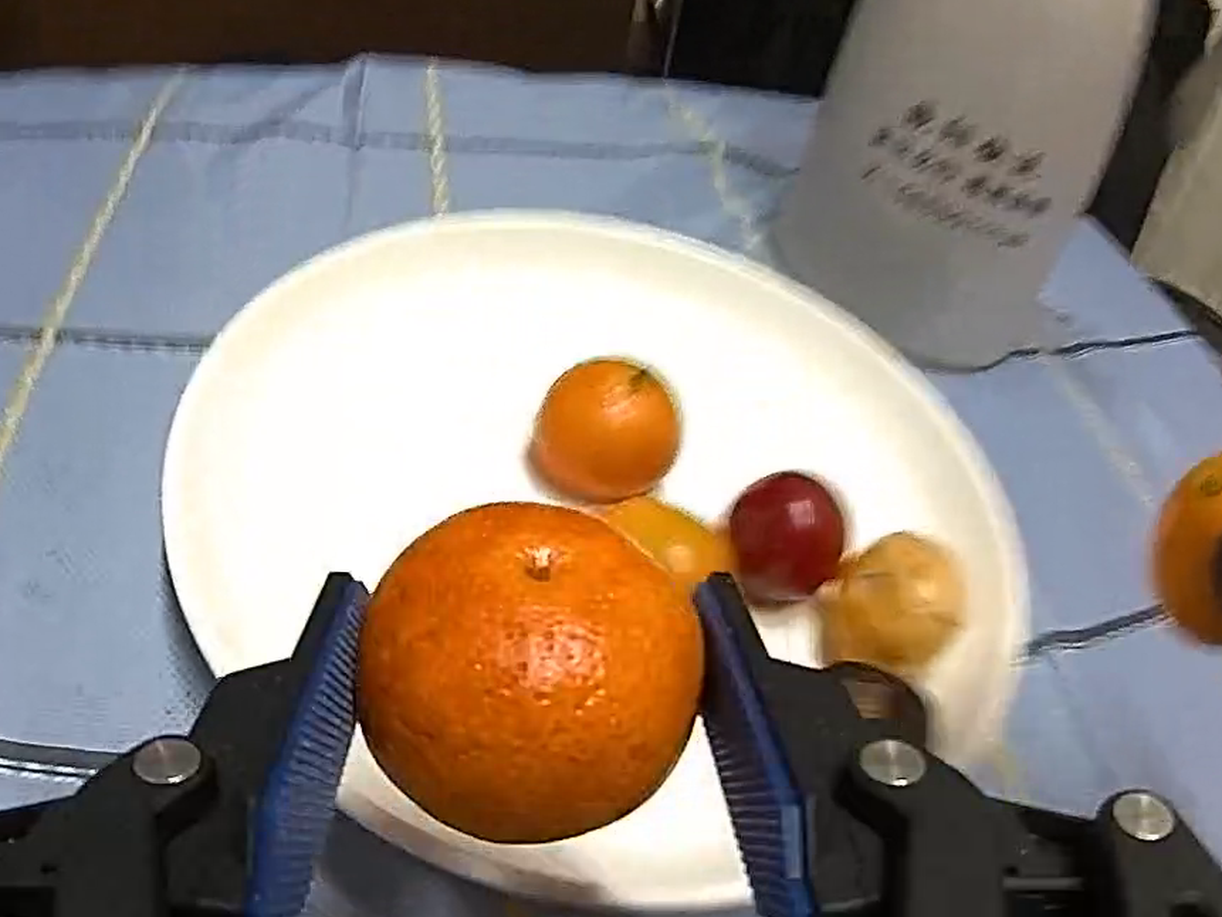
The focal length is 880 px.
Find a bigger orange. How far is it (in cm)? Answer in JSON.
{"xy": [527, 653], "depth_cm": 9.8}
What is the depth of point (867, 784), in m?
0.074
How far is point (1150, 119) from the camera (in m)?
1.165
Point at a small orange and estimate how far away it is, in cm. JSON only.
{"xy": [606, 436], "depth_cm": 25.6}
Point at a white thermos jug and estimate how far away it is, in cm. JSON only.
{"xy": [992, 51], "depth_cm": 29.7}
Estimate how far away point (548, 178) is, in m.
0.444
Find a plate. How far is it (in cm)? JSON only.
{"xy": [362, 403], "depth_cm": 28.6}
